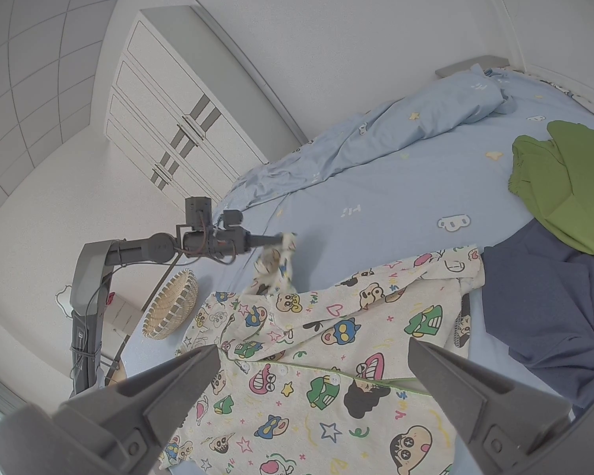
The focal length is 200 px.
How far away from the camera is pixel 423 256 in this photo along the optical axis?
0.259m

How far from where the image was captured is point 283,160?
1.113 m

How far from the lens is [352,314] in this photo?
11.06 inches

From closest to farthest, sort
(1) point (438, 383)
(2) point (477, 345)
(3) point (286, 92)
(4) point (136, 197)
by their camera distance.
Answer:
(1) point (438, 383) < (2) point (477, 345) < (3) point (286, 92) < (4) point (136, 197)

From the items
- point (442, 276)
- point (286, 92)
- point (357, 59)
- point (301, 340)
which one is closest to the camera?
point (442, 276)

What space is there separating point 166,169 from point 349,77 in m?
1.845

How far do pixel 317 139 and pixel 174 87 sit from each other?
1165mm

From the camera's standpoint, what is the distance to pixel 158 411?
1.69 inches

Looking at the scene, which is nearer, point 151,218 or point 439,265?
point 439,265

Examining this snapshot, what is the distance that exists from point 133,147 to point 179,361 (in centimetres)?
256.2

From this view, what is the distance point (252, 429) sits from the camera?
0.228 meters

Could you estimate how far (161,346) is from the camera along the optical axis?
58.5cm

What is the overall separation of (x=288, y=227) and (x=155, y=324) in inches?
23.57

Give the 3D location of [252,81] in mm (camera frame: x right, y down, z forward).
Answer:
(-370, -1272, 1432)

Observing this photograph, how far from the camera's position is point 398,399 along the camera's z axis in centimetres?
16.0

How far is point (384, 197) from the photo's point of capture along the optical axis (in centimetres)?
42.5

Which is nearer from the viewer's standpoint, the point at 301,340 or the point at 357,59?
the point at 301,340

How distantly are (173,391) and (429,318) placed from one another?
0.239 m

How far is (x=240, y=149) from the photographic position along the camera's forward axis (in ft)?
4.633

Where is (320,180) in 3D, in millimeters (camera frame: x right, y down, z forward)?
(79, -192, 679)

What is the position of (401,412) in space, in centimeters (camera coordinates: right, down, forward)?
(10.3, 17.5, 14.9)

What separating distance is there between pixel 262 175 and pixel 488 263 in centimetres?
96.4

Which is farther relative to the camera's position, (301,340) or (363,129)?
(363,129)
